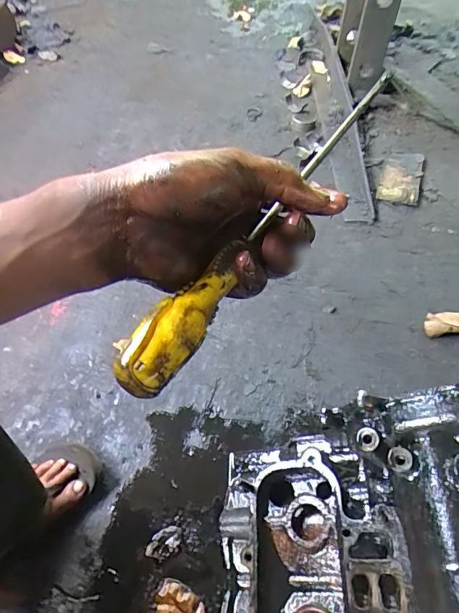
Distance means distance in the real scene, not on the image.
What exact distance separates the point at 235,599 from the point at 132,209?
0.43 meters

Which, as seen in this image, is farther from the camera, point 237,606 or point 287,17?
point 287,17

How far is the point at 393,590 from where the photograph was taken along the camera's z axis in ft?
1.20

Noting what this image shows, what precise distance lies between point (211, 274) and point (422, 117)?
1.18 metres

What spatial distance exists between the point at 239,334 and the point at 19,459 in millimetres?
459

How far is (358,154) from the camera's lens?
114.1 cm

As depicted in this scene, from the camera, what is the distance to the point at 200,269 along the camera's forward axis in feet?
0.79

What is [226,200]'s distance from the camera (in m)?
0.22

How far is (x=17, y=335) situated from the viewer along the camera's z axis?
856 millimetres

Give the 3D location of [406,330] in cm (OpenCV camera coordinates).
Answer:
(35.4, 4.7, 84.2)

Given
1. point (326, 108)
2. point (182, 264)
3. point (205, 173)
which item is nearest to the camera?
point (205, 173)

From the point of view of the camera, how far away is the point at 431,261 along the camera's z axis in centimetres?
93.8

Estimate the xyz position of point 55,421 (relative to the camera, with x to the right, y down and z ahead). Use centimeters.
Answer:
(-31.0, 20.5, 75.2)

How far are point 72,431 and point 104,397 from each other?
78mm

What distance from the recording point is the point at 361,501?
0.43 metres

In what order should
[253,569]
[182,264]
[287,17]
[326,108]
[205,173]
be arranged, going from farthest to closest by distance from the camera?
1. [287,17]
2. [326,108]
3. [253,569]
4. [182,264]
5. [205,173]

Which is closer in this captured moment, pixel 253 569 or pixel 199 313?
pixel 199 313

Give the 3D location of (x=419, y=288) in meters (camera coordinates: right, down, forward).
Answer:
(0.406, -0.039, 0.900)

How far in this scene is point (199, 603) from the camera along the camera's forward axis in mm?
594

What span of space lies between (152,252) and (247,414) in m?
0.58

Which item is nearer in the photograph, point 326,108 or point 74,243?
point 74,243

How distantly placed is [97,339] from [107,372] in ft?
0.27

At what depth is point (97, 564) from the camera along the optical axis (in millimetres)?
625
